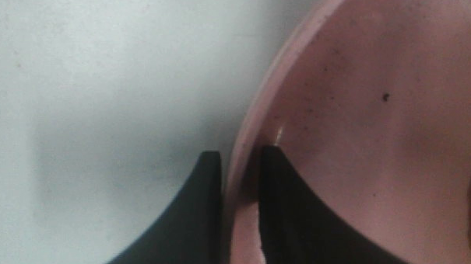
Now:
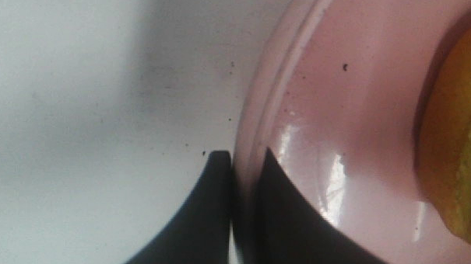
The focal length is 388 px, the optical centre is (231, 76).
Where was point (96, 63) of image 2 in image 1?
[84, 190]
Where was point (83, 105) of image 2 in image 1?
[77, 237]
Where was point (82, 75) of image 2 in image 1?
[71, 204]
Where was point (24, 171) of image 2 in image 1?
out of view
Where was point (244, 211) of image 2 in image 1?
on the gripper
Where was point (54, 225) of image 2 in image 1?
out of view
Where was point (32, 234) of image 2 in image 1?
out of view
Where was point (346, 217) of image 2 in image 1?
out of view
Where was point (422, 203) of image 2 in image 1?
out of view
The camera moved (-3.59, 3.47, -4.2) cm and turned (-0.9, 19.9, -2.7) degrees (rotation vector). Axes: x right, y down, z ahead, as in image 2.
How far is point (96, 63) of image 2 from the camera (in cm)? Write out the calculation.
Same point in image 1: (84, 190)
Lens distortion: small
Without the rotation = (84, 190) rotated by (0.9, -19.9, 2.7) degrees = (-108, 197)
Disparity in x = -108 - 96 = -204 px
Pixels from centre = -108 - 231 = -339 px
Depth = (focal length × move right - pixels from centre × move ahead) / disparity = (388 × (-3.59) - (-339) × (-4.2)) / (-204) = (-1392.92 - 1423.8) / (-204) = -2816.72 / (-204) = 13.8 cm
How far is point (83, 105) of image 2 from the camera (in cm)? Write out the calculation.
Same point in image 1: (77, 237)
Lens distortion: small
Without the rotation = (77, 237) rotated by (0.9, -19.9, 2.7) degrees = (-121, 255)
Disparity in x = -121 - 83 = -204 px
Pixels from centre = -121 - 231 = -352 px
Depth = (focal length × move right - pixels from centre × move ahead) / disparity = (388 × (-3.59) - (-352) × (-4.2)) / (-204) = (-1392.92 - 1478.4) / (-204) = -2871.32 / (-204) = 14.1 cm
